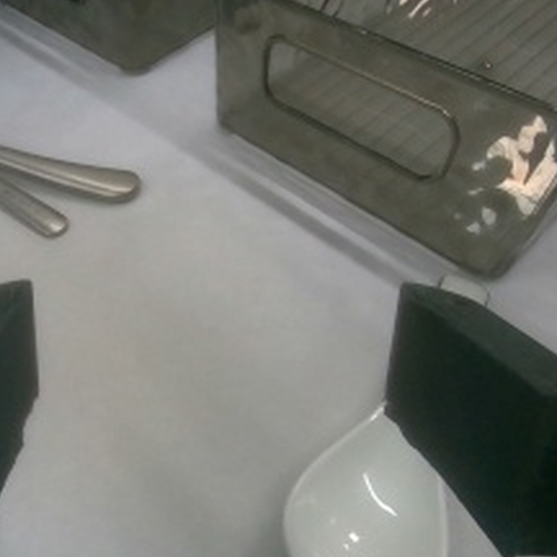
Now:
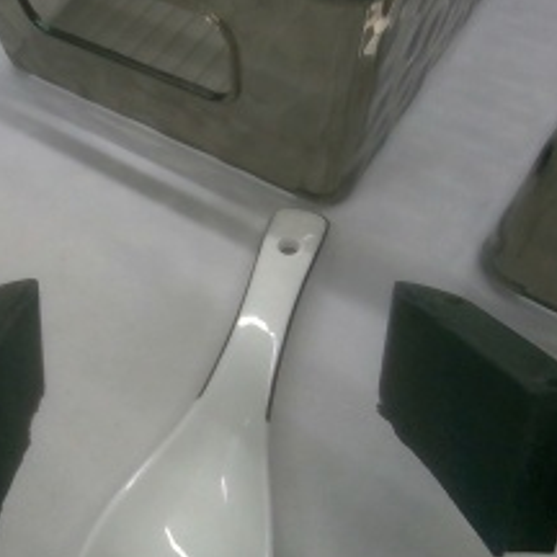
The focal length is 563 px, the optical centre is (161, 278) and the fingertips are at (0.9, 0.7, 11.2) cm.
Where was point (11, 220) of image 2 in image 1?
[214, 241]
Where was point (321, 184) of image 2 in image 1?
[482, 262]
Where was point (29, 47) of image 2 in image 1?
[244, 111]
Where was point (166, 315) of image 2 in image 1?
[346, 338]
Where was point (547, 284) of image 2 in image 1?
out of view
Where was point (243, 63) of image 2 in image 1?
[457, 155]
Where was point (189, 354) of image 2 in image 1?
[366, 372]
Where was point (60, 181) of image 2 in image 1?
[256, 220]
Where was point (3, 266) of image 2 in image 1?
[206, 276]
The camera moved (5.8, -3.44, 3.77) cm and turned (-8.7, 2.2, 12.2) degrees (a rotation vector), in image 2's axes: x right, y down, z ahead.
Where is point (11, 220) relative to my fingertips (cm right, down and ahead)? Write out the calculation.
Match in image 1: (214, 241)
Lens distortion: small
Corrected for the turn = (214, 241) rotated by (8.7, -2.2, -12.2) degrees = (175, 146)
Shift in x = 175 - 11 = 164 px
Pixels from centre = 175 - 161 = 14 px
Depth = (focal length · move right - pixels from centre · move ahead) / shift = (563 · 5.8 - 14 · 3.77) / 164 = (3265.4 - 52.78) / 164 = 3212.62 / 164 = 19.6 cm
Right of the camera = (x - centre x) · depth / focal length = (11 - 161) · 19.6 / 563 = -5.2 cm
Down from the camera = (y - centre y) · depth / focal length = (220 - 278) · 19.6 / 563 = -2.0 cm
Offset = (right, down, depth) - fingertips = (-5.2, -2.0, 19.6) - (0.9, 0.7, 11.2) = (-6.1, -2.7, 8.4) cm
Between the fingers? no
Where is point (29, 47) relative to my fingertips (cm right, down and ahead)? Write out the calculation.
Match in image 1: (244, 111)
Lens distortion: small
Corrected for the turn = (244, 111) rotated by (8.7, -2.2, -12.2) degrees = (178, 2)
Shift in x = 178 - 29 = 149 px
Pixels from centre = 178 - 161 = 17 px
Depth = (focal length · move right - pixels from centre · move ahead) / shift = (563 · 5.8 - 17 · 3.77) / 149 = (3265.4 - 64.09) / 149 = 3201.31 / 149 = 21.5 cm
Right of the camera = (x - centre x) · depth / focal length = (29 - 161) · 21.5 / 563 = -5.0 cm
Down from the camera = (y - centre y) · depth / focal length = (47 - 278) · 21.5 / 563 = -8.8 cm
Offset = (right, down, depth) - fingertips = (-5.0, -8.8, 21.5) - (0.9, 0.7, 11.2) = (-5.9, -9.5, 10.3) cm
Between the fingers? no
